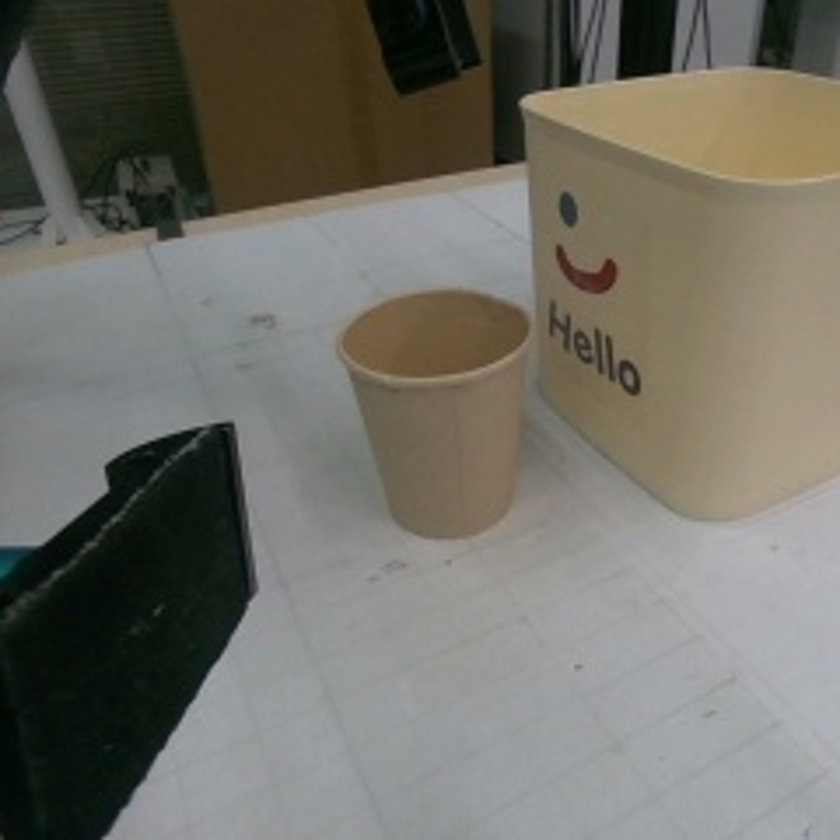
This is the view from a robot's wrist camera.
How wide do my fingers need to spread to hold the cup at <442, 411>? 60 millimetres.
Q: distance between the cup at <442, 411> and the bin at <757, 285>? 115 millimetres.
How long is the cup at <442, 411> in actual size? 101 millimetres.
